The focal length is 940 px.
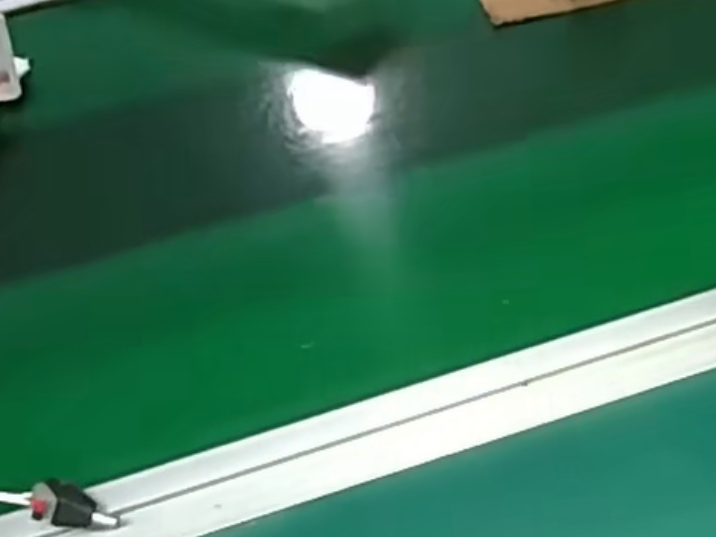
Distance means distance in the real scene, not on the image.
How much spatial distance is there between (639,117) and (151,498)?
71.9 cm

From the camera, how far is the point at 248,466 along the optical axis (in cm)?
46.8

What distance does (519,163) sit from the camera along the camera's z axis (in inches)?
39.04

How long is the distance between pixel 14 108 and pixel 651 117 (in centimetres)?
65.6

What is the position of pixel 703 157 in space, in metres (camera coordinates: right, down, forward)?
(0.362, -0.117, 0.972)

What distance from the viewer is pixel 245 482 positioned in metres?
0.47

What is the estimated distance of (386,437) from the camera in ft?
1.55

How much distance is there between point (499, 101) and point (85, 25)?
0.45m

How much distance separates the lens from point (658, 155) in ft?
3.23

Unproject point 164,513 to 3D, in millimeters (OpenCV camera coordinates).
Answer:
(-90, 114, 460)

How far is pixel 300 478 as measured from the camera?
0.47m

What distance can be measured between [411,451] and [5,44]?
392 mm

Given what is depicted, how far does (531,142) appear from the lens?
39.18 inches

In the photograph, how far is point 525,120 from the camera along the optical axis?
98.8 centimetres

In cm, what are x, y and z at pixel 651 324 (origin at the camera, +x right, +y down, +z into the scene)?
(14.6, 2.7, 47.0)

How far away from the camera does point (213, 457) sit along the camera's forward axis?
0.47 metres
